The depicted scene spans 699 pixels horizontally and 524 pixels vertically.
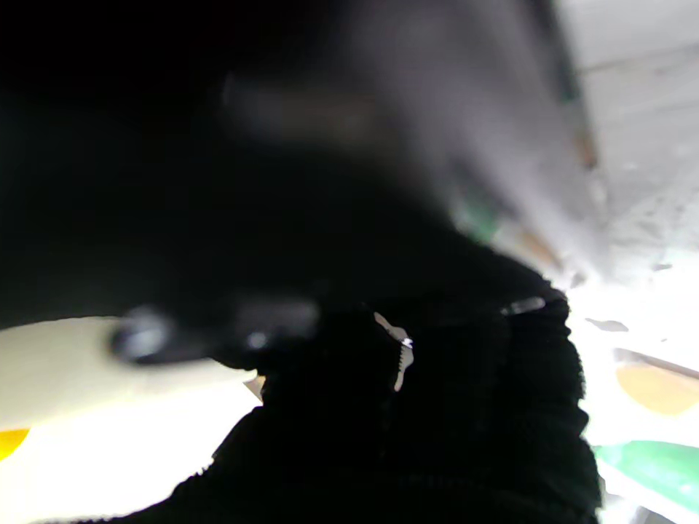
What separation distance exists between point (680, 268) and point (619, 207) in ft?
0.074

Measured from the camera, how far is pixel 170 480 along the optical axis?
21.97 inches

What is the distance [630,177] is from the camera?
8.2cm

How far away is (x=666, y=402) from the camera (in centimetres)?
13.8

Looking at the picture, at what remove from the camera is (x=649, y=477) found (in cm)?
13.6

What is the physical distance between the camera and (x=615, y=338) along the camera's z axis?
5.98 inches

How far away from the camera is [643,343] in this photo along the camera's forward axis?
143 mm

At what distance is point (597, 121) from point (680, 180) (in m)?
0.018

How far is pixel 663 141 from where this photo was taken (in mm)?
72

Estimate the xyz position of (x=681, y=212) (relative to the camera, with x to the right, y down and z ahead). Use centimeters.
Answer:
(6.6, -1.0, 8.3)

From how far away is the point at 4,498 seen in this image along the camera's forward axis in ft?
2.050

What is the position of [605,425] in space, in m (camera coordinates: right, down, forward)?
(0.091, 0.058, 0.145)

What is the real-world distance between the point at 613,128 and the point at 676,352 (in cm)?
10.2

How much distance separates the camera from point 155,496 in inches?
21.74

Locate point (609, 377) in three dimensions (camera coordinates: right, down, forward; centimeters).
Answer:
(9.7, 4.3, 15.4)
